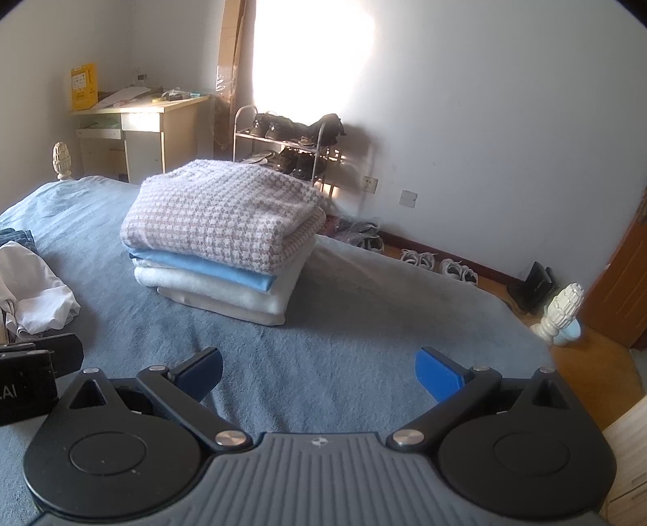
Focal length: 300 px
Q1. What distance separates the spot at pixel <463, 58> from the camera?
a. 59.1 inches
b. 85.7 inches
c. 40.7 inches
A1. c.

Q2. What distance separates the spot at pixel <358, 302> from the camera?
a. 21.2 inches
b. 35.1 inches
A2. a.

Q3. What distance separates the spot at pixel <382, 80> from the camera?
a. 76.9 inches
b. 47.1 inches
c. 28.9 inches
A3. b.

